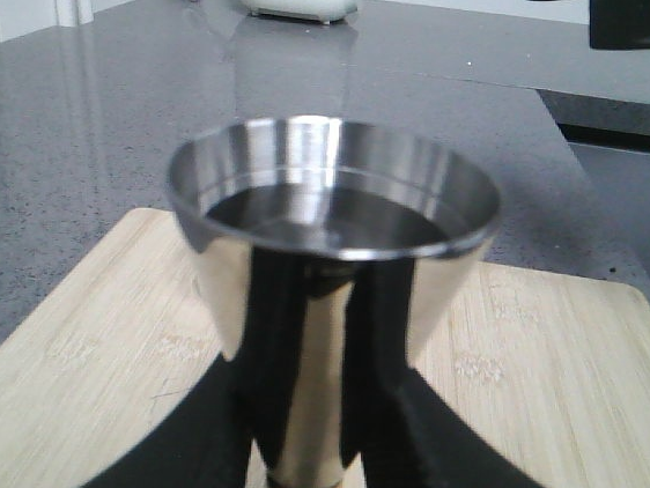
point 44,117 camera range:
18.8 in
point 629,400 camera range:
9.3 in
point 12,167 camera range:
15.6 in
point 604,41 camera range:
8.9 in
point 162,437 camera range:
3.1 in
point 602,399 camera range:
9.3 in
